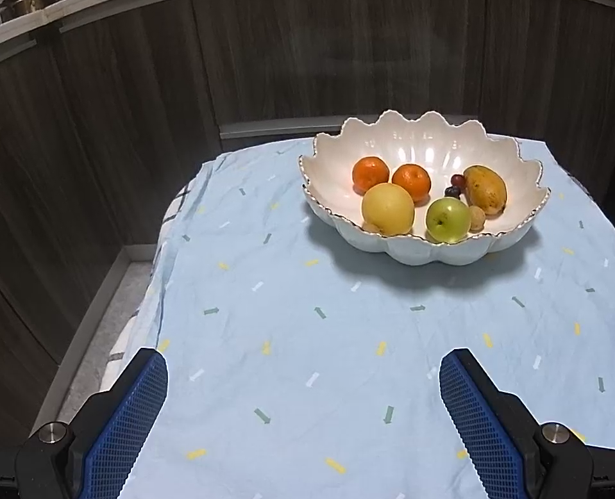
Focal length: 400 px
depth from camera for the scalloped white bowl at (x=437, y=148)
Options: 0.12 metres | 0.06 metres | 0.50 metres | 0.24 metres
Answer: 0.50 metres
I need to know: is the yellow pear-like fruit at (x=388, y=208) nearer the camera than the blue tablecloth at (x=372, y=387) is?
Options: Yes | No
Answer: No
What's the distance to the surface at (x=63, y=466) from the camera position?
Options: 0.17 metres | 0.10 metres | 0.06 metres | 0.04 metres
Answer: 0.06 metres
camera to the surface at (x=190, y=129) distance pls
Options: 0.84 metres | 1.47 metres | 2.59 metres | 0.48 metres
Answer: 0.84 metres
